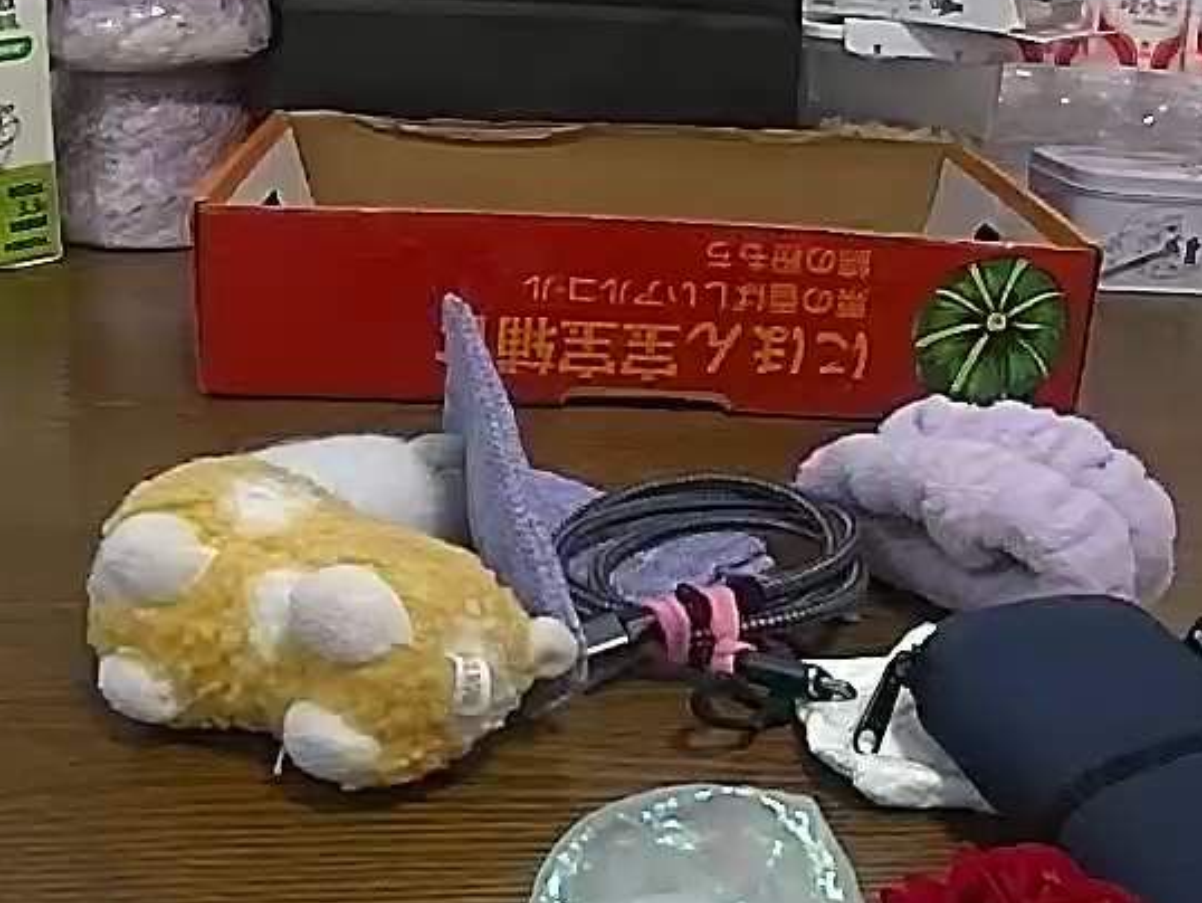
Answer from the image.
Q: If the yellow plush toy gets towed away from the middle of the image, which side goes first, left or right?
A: left
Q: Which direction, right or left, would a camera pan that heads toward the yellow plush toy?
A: left
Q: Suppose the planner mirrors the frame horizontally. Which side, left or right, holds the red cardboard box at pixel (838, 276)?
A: left
